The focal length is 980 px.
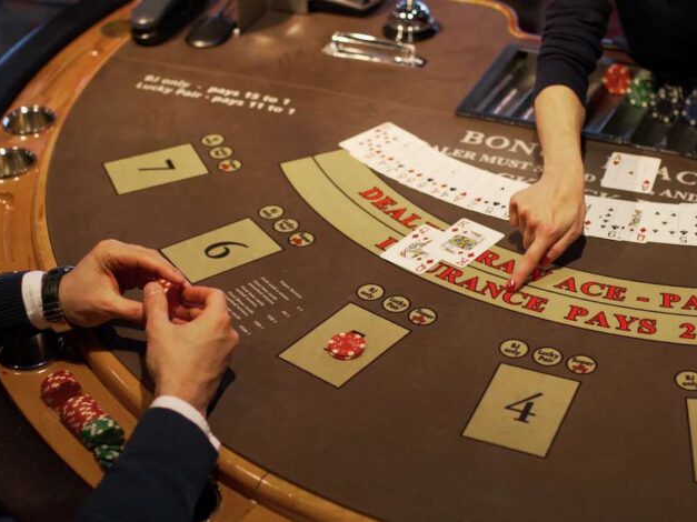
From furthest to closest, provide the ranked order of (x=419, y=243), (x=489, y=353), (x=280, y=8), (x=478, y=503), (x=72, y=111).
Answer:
(x=280, y=8)
(x=72, y=111)
(x=419, y=243)
(x=489, y=353)
(x=478, y=503)

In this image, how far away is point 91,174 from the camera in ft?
5.98

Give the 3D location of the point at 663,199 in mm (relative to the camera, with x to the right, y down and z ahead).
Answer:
(559, -110, 1744)

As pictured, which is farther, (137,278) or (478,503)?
(137,278)

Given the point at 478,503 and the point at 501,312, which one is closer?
the point at 478,503

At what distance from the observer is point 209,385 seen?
1.28 meters

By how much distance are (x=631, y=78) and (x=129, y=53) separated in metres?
1.13

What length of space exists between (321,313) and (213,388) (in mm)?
233

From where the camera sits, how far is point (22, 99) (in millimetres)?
2086

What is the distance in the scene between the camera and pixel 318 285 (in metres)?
1.51

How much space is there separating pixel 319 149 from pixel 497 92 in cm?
46

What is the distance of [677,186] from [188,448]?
106cm

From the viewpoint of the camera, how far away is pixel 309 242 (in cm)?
162

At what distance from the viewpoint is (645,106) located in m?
2.04

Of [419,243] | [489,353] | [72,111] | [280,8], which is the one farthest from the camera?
[280,8]

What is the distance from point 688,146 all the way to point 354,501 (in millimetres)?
1118

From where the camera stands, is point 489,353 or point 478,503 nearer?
point 478,503

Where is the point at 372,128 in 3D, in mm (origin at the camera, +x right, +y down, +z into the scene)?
(49, -267, 1974)

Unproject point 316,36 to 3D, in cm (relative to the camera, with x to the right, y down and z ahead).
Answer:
(-8, -54, 236)

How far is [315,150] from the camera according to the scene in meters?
1.90

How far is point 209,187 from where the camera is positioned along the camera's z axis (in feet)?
5.86

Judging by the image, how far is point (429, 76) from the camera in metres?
2.17

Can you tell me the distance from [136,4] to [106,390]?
131 centimetres
